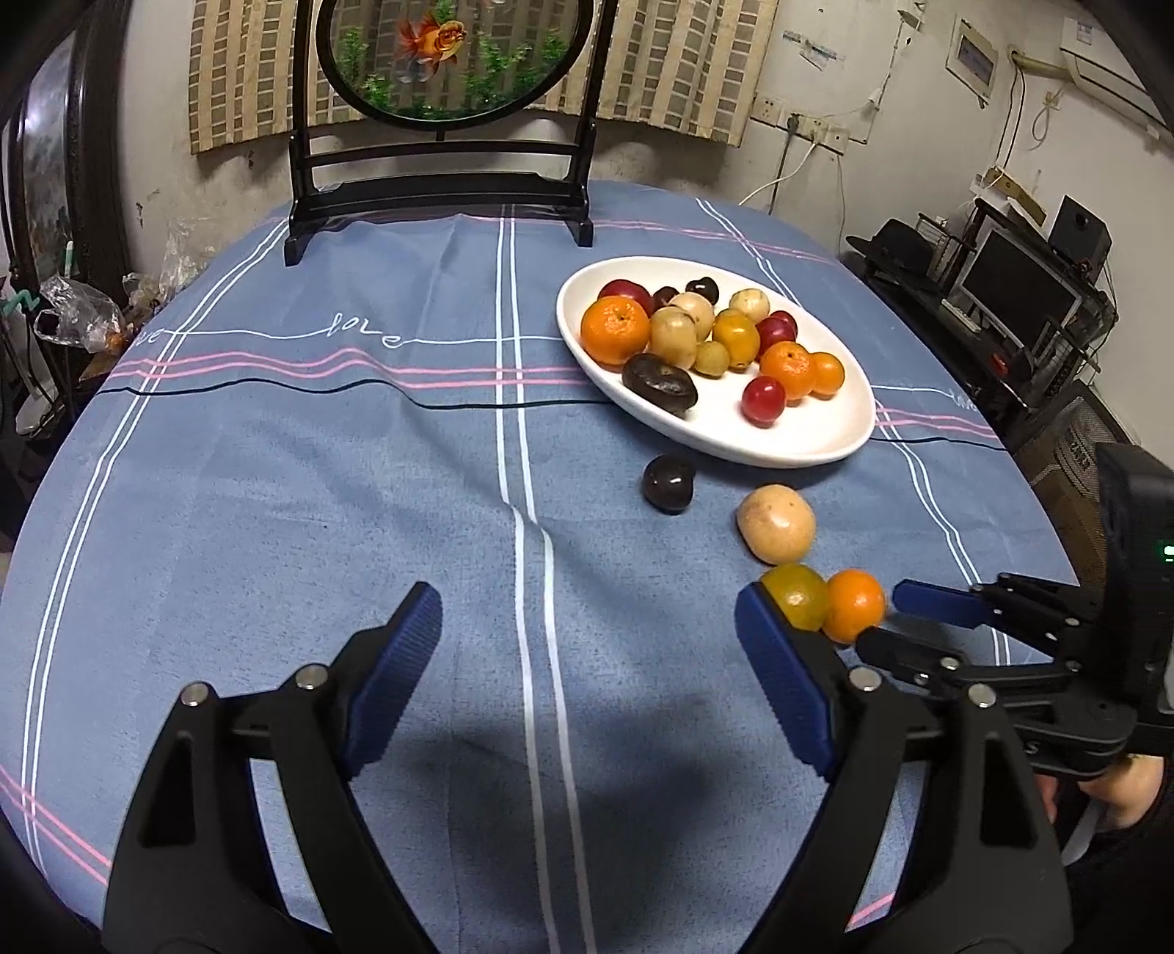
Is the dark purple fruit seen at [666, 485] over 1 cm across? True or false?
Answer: true
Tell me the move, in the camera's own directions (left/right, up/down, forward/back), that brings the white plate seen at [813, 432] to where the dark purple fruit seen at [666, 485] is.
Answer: 12.5 cm to the left / 3.5 cm down / 6.7 cm back
